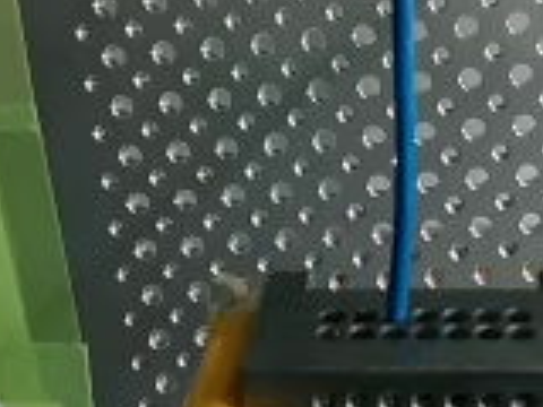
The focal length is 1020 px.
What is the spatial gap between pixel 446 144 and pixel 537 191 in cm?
4.1

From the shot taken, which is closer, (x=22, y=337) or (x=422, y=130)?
(x=422, y=130)

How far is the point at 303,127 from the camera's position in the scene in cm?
40.9

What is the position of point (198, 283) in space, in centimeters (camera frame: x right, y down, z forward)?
(-3.0, 3.3, 43.6)

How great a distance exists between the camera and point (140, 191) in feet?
1.407

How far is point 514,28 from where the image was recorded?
385 mm

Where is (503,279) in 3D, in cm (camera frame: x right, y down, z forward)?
(9.4, 3.1, 40.9)

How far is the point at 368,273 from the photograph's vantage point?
418 millimetres

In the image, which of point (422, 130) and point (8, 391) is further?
point (8, 391)

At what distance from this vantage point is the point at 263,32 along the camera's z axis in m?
0.403

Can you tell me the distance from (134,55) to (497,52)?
0.143m

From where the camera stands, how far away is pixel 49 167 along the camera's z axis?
0.434 m

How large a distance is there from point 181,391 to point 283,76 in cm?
14.4

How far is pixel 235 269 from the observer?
0.430 metres

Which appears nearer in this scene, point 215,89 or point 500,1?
point 500,1

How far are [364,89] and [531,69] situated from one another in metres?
0.066

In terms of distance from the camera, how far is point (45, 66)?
16.68 inches

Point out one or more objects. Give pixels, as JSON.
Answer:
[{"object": "blue cable", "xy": [408, 110]}, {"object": "dark grey connector block", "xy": [425, 334]}]
